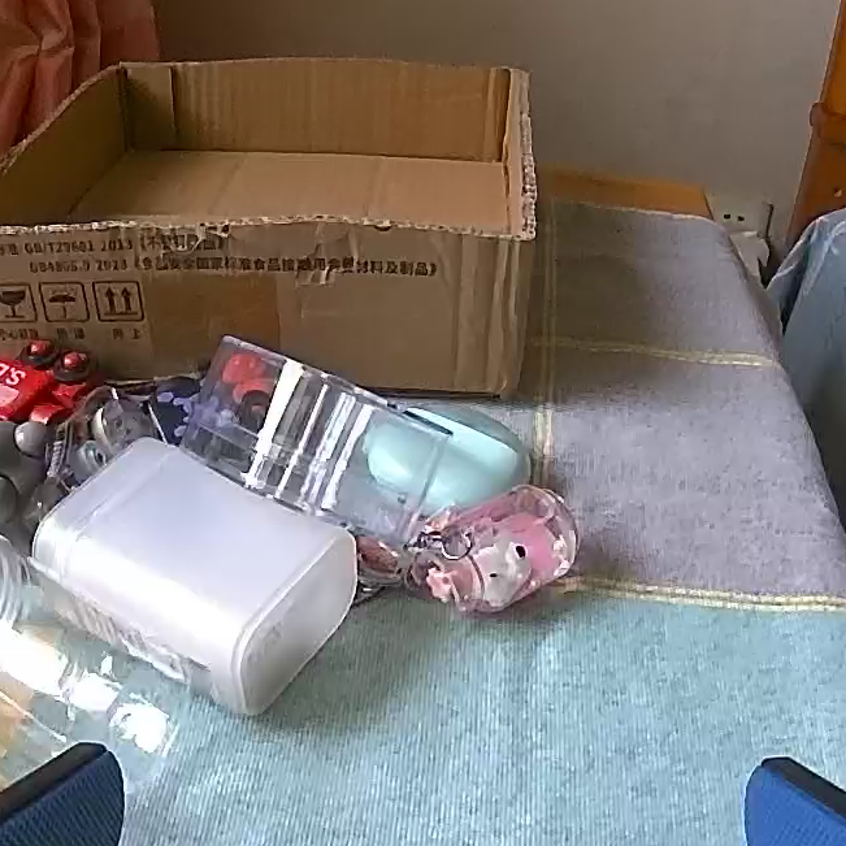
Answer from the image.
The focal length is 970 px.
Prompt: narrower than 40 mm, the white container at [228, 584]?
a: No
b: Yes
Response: a

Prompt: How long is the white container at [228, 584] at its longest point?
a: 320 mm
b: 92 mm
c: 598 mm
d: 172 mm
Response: b

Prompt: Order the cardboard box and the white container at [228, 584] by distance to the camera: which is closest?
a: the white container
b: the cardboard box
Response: a

